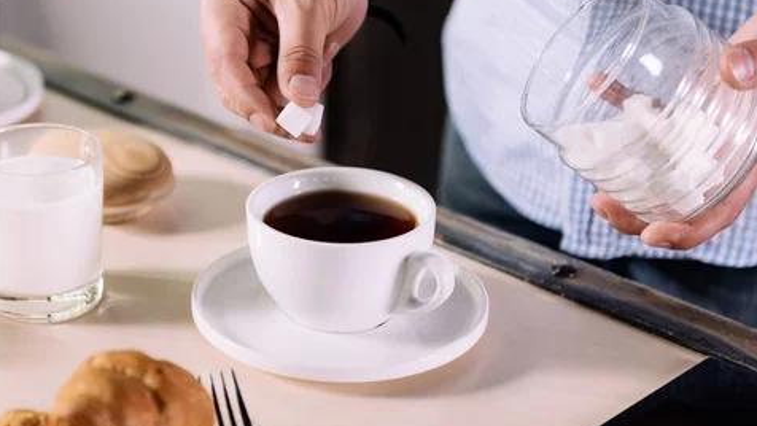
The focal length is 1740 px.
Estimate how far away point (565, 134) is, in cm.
84.9
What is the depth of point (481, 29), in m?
1.205
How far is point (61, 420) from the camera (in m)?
0.728
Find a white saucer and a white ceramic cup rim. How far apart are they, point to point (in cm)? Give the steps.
White saucer: at (331, 353), depth: about 84.8 cm
White ceramic cup rim: at (342, 170), depth: about 91.4 cm
Offset across the image: about 9.2 cm
Depth offset = 91.4 - 84.8 = 6.6 cm
Straight-line distance = sqrt(offset across the image^2 + depth offset^2) = sqrt(9.2^2 + 6.6^2) = 11.3 cm
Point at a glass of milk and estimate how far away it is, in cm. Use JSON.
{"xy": [38, 220], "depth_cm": 87.2}
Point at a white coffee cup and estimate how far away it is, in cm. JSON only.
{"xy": [349, 266], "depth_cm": 83.4}
